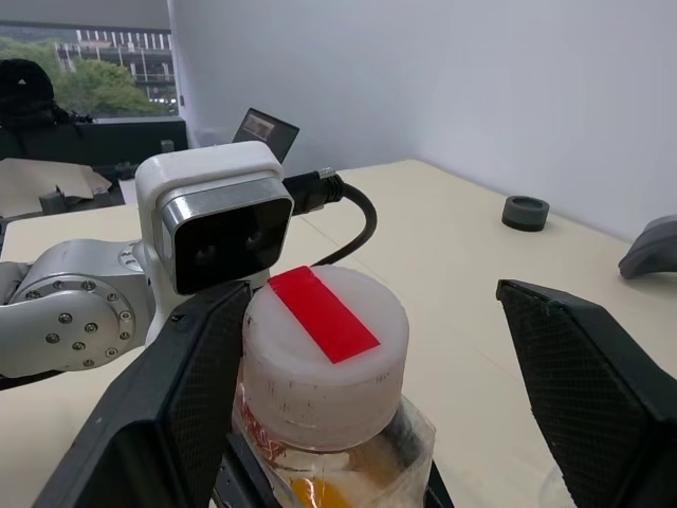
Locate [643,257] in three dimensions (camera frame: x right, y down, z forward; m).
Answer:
(0.374, 0.003, 0.480)

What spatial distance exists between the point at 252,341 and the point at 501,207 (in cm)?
70.7

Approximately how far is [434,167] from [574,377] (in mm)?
881

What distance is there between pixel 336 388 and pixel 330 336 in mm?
12

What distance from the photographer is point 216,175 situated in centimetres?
12.9

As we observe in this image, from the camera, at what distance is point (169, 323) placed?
0.07 m

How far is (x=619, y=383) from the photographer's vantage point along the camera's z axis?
0.06 meters

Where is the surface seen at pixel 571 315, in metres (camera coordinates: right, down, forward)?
(0.044, 0.011, 0.074)

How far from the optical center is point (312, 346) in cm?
9.0

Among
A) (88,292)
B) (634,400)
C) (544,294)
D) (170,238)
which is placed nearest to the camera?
(634,400)

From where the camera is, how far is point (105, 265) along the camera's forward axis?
0.659ft

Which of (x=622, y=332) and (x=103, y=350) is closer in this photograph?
(x=622, y=332)

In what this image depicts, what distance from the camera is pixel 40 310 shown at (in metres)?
0.19

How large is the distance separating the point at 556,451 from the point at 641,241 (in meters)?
0.52

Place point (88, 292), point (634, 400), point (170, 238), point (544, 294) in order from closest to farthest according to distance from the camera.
1. point (634, 400)
2. point (544, 294)
3. point (170, 238)
4. point (88, 292)

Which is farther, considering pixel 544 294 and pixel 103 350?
pixel 103 350

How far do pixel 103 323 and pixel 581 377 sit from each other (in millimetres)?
199

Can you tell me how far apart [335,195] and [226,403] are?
0.11 meters

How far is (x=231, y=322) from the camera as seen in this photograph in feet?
0.28

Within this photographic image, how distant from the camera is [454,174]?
2.901 feet

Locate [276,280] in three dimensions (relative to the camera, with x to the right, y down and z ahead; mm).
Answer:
(-13, 7, 106)

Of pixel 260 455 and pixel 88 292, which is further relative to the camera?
pixel 88 292

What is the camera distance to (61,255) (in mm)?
202
